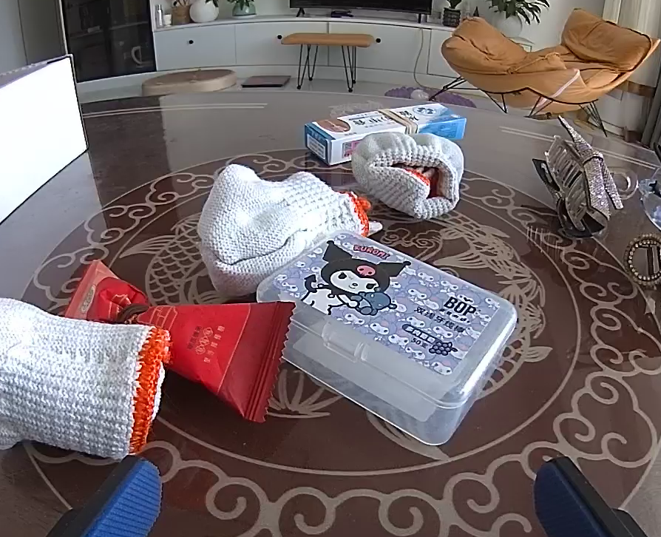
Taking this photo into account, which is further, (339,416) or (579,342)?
(579,342)

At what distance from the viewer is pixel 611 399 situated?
16.7 cm

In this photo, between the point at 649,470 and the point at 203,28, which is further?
the point at 203,28

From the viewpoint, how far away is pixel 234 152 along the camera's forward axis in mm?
384

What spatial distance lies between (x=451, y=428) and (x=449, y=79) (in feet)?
9.273

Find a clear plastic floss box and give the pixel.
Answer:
[389, 329]

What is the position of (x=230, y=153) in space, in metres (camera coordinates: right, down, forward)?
(-0.087, -0.102, 0.384)

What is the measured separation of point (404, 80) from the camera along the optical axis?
270.2 centimetres

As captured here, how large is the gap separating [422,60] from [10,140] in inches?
107.39

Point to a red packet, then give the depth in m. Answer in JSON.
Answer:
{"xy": [215, 355], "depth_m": 0.151}

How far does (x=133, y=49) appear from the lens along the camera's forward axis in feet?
9.853

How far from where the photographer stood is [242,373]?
0.149 metres

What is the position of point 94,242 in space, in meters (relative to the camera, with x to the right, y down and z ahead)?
(-0.154, -0.021, 0.271)

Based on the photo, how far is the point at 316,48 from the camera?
2.727m

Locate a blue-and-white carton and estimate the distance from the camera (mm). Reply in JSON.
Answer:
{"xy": [385, 121], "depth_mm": 364}

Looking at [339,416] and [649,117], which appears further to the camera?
[649,117]

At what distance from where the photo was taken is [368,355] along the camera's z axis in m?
0.153

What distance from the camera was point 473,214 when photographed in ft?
0.972

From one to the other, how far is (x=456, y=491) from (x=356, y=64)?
2.955 meters

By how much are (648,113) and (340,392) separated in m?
3.142
